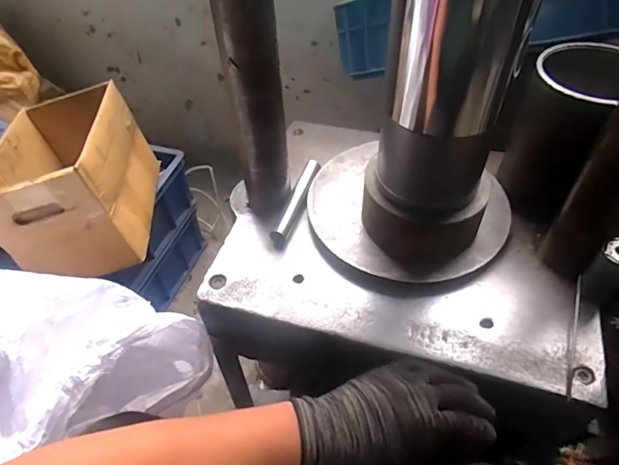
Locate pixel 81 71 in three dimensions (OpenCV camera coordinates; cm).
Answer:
(-68.8, -48.4, 136.1)

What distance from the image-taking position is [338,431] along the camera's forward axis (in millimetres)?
391

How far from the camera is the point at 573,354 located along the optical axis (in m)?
0.492

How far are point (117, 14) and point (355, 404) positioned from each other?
1178 millimetres

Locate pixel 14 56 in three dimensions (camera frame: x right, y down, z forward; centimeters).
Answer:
(-73.4, -43.7, 112.0)

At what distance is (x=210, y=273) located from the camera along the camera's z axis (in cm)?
58.1

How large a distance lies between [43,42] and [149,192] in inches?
30.83

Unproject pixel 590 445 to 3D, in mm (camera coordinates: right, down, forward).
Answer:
(358, 272, 589)

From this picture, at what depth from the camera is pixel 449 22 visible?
0.385 m

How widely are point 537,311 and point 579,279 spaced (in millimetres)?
62

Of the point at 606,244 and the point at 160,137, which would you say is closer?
the point at 606,244

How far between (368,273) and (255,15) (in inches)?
12.13

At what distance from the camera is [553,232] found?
1.799ft

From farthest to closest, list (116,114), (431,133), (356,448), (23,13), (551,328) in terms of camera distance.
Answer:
(23,13) → (116,114) → (551,328) → (431,133) → (356,448)

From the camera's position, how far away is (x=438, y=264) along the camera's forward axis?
547 mm

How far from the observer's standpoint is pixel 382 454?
386mm

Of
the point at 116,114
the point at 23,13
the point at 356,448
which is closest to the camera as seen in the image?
the point at 356,448

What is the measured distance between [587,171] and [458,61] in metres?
0.197

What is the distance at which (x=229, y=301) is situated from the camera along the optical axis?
1.806ft

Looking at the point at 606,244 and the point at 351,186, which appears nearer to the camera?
the point at 606,244

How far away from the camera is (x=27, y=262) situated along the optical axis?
2.351 ft

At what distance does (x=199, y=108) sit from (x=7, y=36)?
48.7cm

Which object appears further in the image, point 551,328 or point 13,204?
point 13,204
